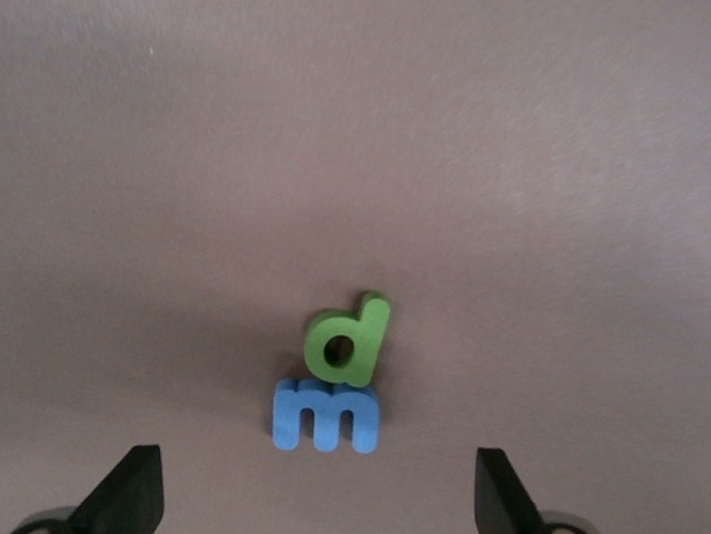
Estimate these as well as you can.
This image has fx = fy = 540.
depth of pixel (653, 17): 16.0 centimetres
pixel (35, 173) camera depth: 16.5 centimetres
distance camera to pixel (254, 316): 18.0 centimetres
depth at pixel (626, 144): 17.0 centimetres
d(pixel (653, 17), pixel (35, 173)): 19.4 centimetres
